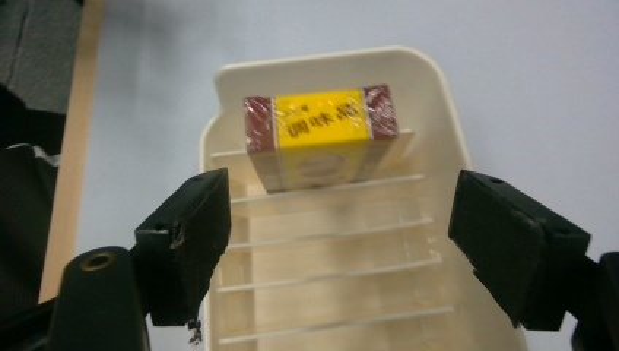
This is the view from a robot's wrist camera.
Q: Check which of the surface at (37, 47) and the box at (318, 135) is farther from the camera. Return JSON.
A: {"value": "surface at (37, 47)"}
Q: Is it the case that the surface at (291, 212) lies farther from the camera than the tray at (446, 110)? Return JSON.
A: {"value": true}
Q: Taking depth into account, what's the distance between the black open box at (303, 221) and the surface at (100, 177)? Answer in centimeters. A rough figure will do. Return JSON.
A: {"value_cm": null}
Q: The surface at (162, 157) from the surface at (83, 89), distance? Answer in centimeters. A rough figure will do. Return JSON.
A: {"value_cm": 11}
